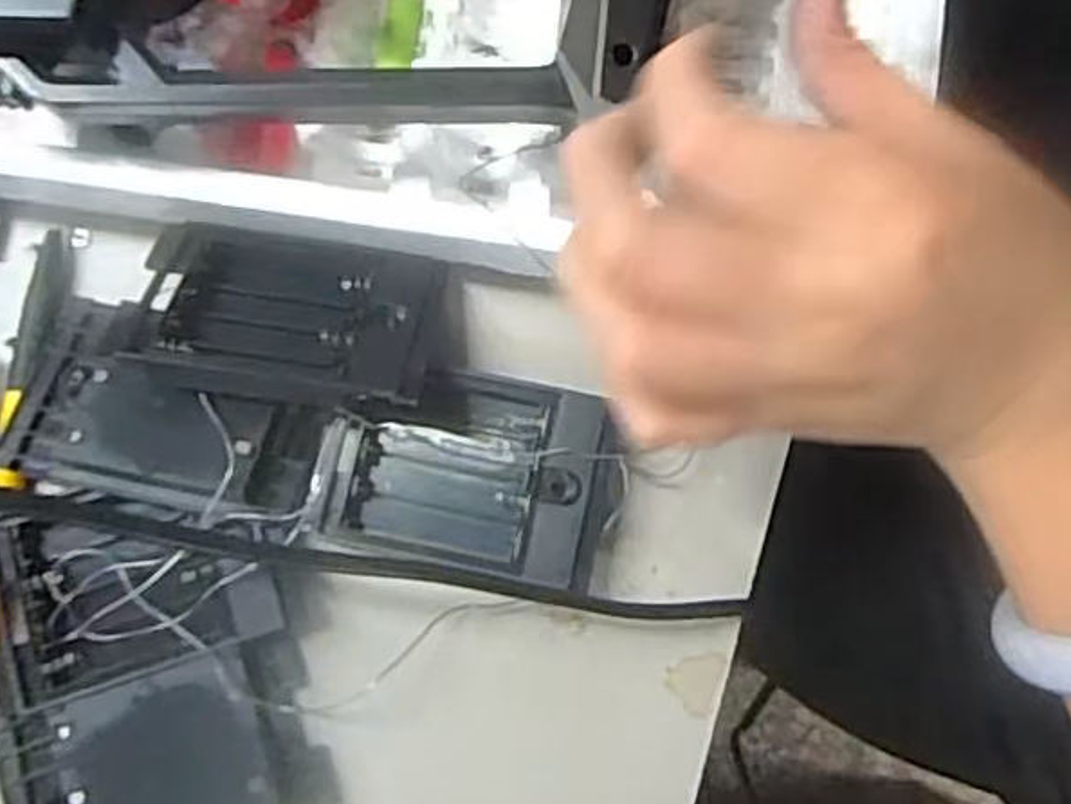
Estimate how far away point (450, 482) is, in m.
0.29
